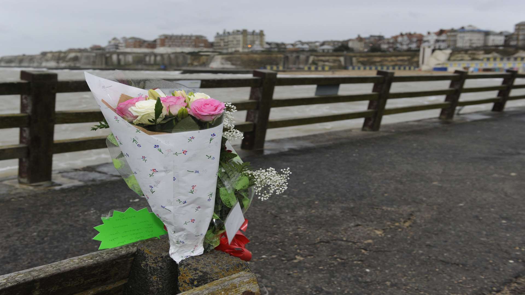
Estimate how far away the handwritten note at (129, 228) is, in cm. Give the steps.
Opposite edges: (92, 238), (162, 221)
Actual size ≈ 29.7 cm
Size in pixels = √((162 - 92)² + (238 - 221)²) = 72 px
Focal length ≈ 450 px
Depth = focal length × actual size / size in pixels = 450 × 29.7 / 72 = 185.6 cm
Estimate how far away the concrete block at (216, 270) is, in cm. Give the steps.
Opposite edges: (178, 285), (248, 263)
Actual size ≈ 27.5 cm
Size in pixels = √((248 - 178)² + (285 - 263)²) = 73 px
Depth = focal length × actual size / size in pixels = 450 × 27.5 / 73 = 169.5 cm
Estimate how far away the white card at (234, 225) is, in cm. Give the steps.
Opposite edges: (238, 202), (228, 243)
Actual size ≈ 17.3 cm
Size in pixels = √((238 - 228)² + (243 - 202)²) = 42 px
Depth = focal length × actual size / size in pixels = 450 × 17.3 / 42 = 185.4 cm
